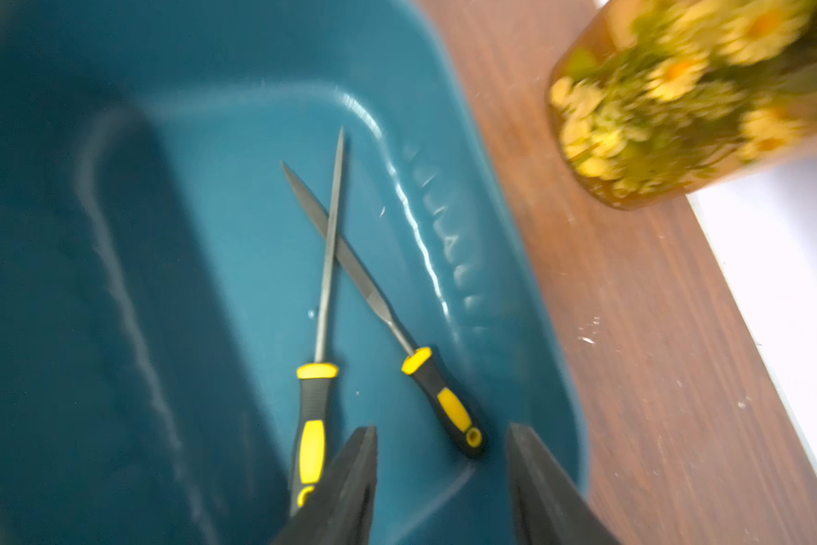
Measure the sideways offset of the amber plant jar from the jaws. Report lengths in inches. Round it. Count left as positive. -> -6
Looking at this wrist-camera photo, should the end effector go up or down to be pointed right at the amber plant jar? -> up
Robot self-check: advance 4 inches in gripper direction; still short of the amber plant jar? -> yes
